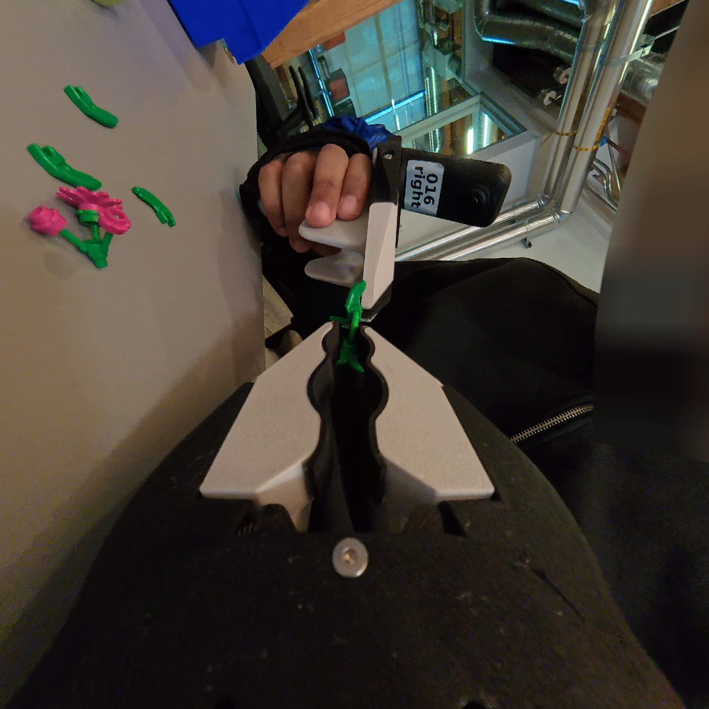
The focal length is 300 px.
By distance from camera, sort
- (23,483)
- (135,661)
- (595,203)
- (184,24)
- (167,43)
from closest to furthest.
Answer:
(135,661)
(23,483)
(167,43)
(184,24)
(595,203)

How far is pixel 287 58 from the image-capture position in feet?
6.698

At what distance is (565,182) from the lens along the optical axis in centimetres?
252.0

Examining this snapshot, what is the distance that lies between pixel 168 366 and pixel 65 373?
0.110 ft

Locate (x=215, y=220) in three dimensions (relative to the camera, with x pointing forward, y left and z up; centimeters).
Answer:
(18.5, 8.6, 8.4)

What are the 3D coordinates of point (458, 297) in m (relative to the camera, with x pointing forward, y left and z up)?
(0.319, -0.112, 0.062)

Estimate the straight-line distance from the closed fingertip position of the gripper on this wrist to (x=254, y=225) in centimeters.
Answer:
15.6

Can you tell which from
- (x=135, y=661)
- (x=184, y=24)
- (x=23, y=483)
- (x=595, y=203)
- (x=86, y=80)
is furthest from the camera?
(x=595, y=203)

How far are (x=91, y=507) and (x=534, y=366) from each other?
0.301m

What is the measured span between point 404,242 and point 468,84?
2.125 meters

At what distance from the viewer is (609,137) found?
252.0cm

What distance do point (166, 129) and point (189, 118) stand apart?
45mm

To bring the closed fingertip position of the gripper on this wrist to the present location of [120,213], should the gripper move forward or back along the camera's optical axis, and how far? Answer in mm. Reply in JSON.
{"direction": "back", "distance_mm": 65}

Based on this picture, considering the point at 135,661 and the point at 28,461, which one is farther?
the point at 28,461

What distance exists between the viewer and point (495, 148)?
274.5cm

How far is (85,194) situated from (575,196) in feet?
11.130

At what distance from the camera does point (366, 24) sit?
453.2 cm

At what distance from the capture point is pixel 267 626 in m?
0.043

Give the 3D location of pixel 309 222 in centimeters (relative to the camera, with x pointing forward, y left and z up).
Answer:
(17.7, 2.7, 7.9)

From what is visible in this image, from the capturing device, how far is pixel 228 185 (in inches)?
8.75

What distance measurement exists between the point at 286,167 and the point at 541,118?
3.649 meters

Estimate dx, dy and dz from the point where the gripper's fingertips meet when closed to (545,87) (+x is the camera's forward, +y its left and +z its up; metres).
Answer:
(2.622, -1.786, 2.477)

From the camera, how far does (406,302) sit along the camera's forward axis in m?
0.340

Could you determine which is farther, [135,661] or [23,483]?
[23,483]

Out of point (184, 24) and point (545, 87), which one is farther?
point (545, 87)

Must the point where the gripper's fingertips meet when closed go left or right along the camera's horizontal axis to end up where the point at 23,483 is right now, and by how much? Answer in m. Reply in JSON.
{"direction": "left", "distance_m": 0.070}

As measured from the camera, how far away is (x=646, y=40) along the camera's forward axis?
180.1cm
